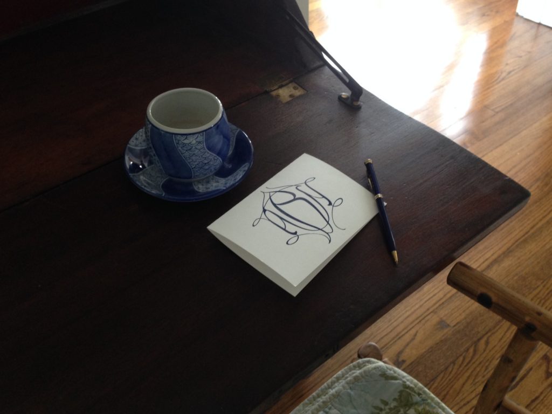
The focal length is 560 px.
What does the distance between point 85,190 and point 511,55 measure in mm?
1702

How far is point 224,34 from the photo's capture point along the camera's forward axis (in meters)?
1.00

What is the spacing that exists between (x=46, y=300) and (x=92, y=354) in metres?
0.09

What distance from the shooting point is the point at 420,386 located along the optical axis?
0.57 metres

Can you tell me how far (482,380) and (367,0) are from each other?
167 cm

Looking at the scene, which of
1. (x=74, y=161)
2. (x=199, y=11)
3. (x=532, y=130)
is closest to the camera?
(x=74, y=161)

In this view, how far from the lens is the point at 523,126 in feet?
5.44

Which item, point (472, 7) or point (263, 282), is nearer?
point (263, 282)

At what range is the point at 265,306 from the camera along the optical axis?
1.90 feet

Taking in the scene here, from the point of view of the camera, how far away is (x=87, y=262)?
2.05 ft

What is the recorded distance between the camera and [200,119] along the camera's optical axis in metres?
0.71

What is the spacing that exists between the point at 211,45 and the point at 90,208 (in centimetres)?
43

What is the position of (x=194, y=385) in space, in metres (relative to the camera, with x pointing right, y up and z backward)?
(-0.07, -0.16, -0.52)

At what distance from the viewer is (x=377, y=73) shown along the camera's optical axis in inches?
74.3

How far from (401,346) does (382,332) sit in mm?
50

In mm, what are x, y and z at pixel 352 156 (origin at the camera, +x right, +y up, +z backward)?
(102, 68, -746)

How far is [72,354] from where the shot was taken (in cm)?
54

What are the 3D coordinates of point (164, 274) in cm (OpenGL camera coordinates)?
(-12, -7, -61)

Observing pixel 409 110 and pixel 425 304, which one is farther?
pixel 409 110

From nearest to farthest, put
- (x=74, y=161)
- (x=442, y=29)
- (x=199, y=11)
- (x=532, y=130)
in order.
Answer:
(x=74, y=161) < (x=199, y=11) < (x=532, y=130) < (x=442, y=29)

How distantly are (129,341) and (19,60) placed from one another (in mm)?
624

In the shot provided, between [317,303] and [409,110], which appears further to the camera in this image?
[409,110]

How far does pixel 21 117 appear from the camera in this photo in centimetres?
83
